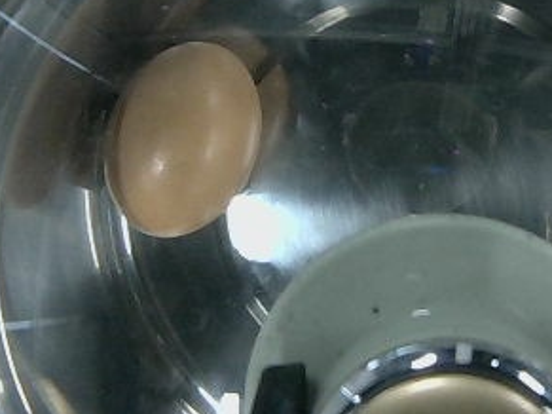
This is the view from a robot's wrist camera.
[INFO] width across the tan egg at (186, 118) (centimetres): 4.1
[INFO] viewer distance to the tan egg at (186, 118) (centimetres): 24.7
